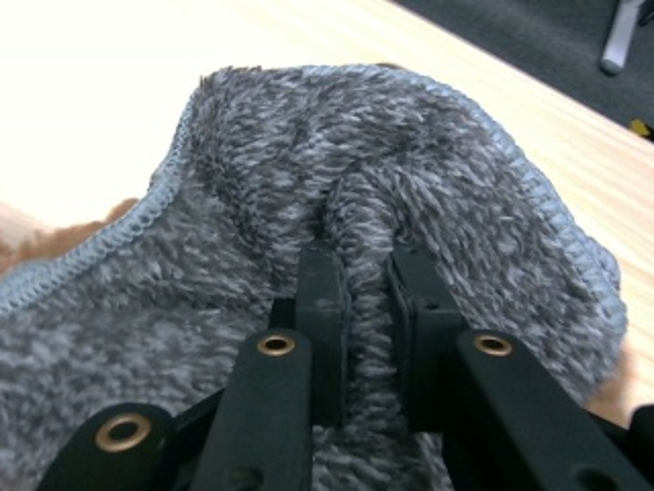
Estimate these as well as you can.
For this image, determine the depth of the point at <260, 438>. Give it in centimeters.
The point at <260, 438> sits about 5.3 cm away.
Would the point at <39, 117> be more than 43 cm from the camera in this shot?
no
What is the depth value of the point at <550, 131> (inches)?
The point at <550, 131> sits about 13.3 in away.
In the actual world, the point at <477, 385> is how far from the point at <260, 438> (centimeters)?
It's about 3.1 cm.
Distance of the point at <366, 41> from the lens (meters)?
Its depth is about 0.324 m.
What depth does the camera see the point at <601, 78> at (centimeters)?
That's 143.3 cm.
